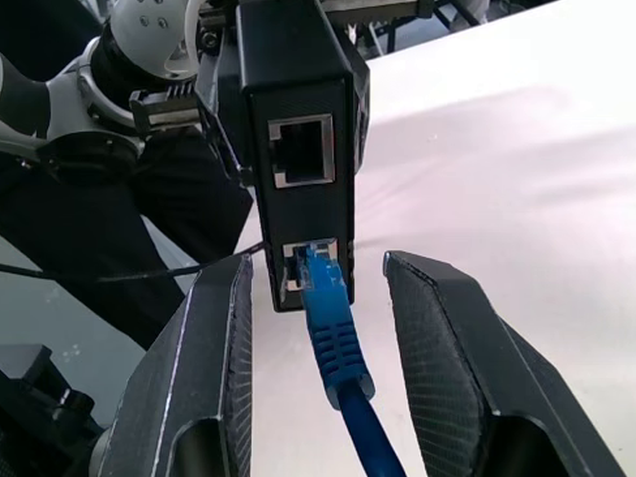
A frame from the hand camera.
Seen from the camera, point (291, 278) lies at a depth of 0.12 metres.
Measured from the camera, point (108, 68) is 0.28 metres away.
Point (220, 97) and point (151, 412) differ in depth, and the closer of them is point (151, 412).
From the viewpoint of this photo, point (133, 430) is 0.06 metres away.
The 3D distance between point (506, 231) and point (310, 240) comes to 0.21 metres.
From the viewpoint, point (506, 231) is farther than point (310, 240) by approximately 0.18 metres.
